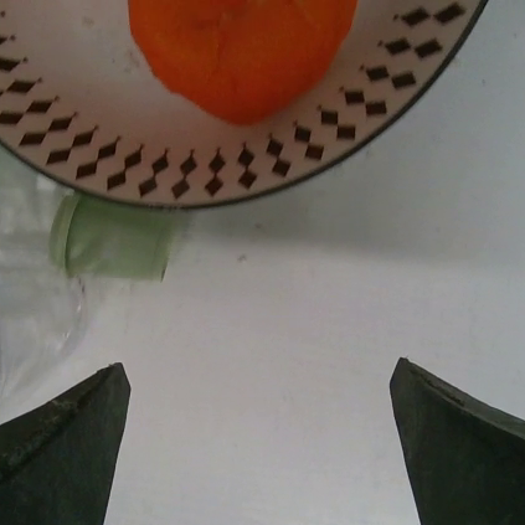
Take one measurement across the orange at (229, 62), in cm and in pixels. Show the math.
True span: about 6.1 cm
Edges: (148, 62), (330, 62)
Span in pixels = 330 - 148 = 182 px
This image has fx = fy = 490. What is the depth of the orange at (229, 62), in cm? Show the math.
Depth = focal length * true span / span in pixels = 490 * 6.1 / 182 = 16.4 cm
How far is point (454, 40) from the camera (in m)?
0.147
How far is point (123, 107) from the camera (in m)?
0.181
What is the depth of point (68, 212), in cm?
16.9
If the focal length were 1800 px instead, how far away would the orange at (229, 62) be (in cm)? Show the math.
Depth = focal length * true span / span in pixels = 1800 * 6.1 / 182 = 60.3 cm
